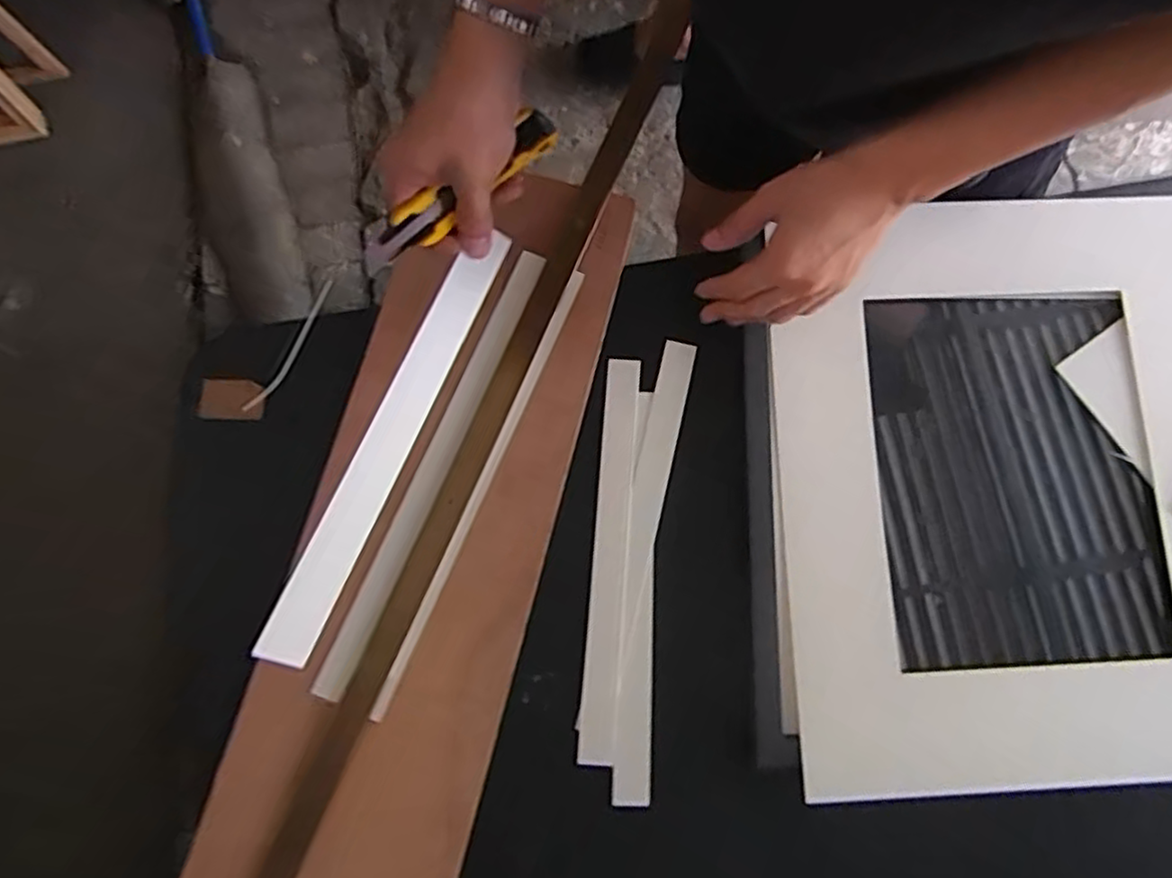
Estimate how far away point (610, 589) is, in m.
0.535
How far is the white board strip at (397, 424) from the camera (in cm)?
44.3
